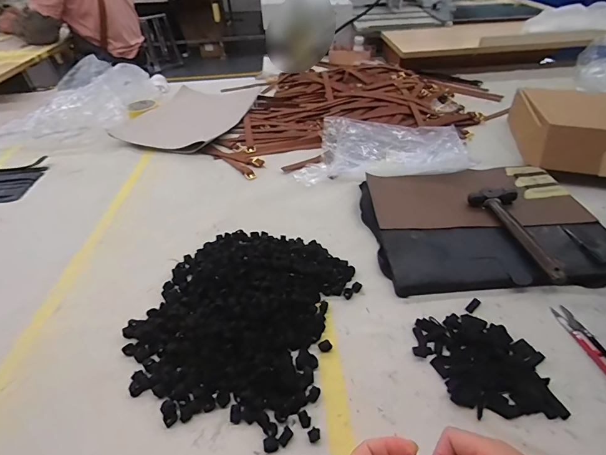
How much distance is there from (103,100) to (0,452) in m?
0.799

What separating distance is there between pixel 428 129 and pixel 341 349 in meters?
0.599

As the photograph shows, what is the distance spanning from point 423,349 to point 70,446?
392 mm

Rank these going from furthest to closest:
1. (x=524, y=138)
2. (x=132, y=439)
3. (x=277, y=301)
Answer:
(x=524, y=138), (x=277, y=301), (x=132, y=439)

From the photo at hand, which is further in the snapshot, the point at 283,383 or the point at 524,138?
the point at 524,138

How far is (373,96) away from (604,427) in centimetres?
82.6

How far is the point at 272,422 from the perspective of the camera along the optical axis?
360mm

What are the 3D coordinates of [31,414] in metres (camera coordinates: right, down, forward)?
(-0.296, 0.204, 0.386)

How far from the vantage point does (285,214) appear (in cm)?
62.5

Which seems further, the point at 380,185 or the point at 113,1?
the point at 113,1

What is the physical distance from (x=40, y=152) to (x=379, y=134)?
80.5 centimetres

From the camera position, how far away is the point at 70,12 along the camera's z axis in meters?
1.392

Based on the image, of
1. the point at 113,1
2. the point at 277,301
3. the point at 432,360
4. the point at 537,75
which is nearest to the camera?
the point at 432,360

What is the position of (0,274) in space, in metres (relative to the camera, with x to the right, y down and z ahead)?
(-0.514, 0.080, 0.603)

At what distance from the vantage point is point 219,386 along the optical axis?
387 mm

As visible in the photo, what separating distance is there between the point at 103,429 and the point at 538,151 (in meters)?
0.860

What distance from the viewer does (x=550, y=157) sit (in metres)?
0.680

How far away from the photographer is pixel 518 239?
0.518 m

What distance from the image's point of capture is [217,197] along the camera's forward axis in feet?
2.214

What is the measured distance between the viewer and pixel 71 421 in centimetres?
37.7

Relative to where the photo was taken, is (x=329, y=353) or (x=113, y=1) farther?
(x=113, y=1)

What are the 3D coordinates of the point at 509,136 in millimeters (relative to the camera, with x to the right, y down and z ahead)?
(529, -233, 882)

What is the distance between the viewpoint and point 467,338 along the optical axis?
418mm
